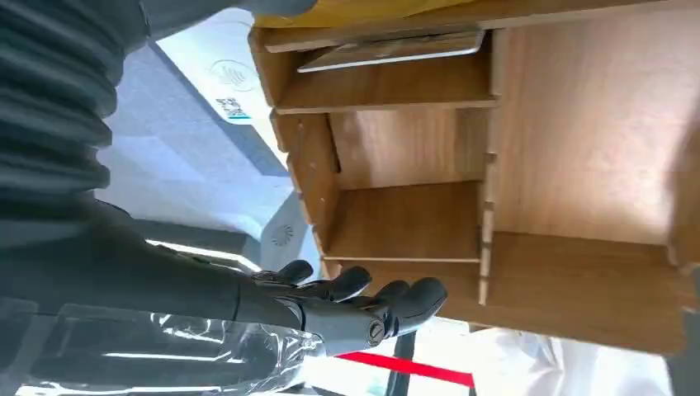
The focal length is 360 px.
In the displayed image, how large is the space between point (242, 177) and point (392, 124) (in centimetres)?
214.9

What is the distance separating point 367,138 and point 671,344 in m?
0.190

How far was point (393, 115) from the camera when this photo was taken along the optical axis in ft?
0.673

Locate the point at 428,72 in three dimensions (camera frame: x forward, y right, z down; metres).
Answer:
(0.154, 0.033, -0.056)

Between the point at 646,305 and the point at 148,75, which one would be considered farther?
the point at 148,75

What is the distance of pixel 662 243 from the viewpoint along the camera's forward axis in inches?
7.79

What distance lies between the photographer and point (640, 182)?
182 mm

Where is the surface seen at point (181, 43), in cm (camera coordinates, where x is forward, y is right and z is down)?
(21.7, -10.4, -9.7)

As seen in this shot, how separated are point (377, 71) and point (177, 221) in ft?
12.019

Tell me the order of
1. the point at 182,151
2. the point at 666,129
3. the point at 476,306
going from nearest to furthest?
the point at 666,129, the point at 476,306, the point at 182,151

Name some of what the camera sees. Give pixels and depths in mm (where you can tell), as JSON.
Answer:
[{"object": "pale card", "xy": [388, 51]}, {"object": "box", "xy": [404, 223], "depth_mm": 217}]

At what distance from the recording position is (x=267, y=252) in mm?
1373

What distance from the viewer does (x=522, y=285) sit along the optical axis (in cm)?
20.9

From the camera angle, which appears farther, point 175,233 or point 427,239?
point 175,233

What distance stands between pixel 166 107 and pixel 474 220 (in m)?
1.893

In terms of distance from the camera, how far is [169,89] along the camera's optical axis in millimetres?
1617

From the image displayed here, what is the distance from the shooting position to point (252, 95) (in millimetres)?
249

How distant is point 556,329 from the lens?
0.193 meters
